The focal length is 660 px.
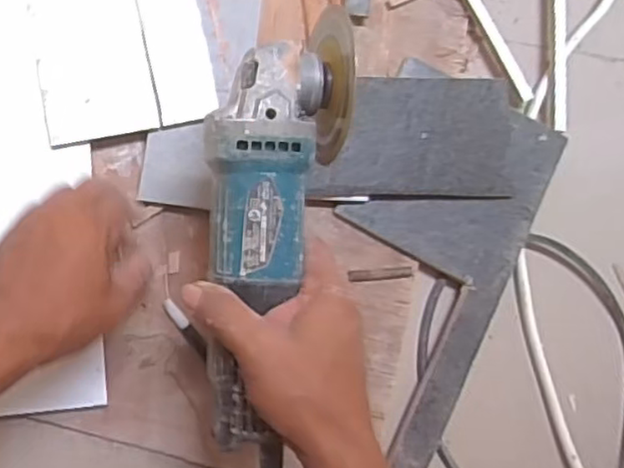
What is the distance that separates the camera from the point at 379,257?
0.565m

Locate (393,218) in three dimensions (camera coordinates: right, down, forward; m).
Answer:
(0.063, -0.015, 0.567)

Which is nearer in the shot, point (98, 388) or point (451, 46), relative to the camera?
point (98, 388)

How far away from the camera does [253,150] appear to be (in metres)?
0.386

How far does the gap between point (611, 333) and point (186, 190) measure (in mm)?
382

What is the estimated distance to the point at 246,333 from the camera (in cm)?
37.6

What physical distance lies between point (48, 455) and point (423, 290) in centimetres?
32.5

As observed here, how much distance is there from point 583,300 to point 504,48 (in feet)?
0.728

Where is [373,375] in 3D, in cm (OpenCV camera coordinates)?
(4.4, 11.0, 57.2)

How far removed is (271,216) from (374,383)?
230mm

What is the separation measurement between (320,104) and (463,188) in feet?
0.657

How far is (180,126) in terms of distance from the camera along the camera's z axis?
0.502m

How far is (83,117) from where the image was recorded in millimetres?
475

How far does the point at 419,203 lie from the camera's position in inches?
22.42

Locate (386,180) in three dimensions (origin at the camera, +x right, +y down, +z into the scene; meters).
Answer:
(0.056, -0.044, 0.550)

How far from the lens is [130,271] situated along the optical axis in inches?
16.18

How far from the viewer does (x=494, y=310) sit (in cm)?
61.0

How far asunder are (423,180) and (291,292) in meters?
0.204

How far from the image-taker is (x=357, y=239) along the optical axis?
56.4cm
